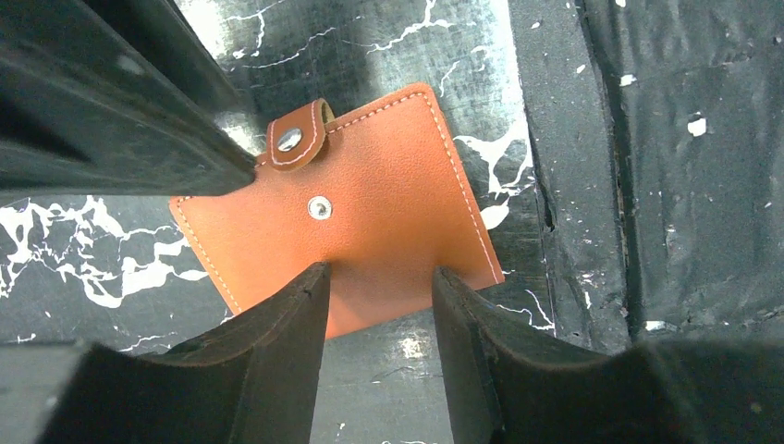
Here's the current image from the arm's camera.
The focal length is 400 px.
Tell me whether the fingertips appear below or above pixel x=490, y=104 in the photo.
below
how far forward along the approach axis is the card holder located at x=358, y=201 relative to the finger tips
0.5in
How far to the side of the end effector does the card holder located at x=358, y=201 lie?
left by 0.3in
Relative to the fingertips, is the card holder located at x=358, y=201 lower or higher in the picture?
higher
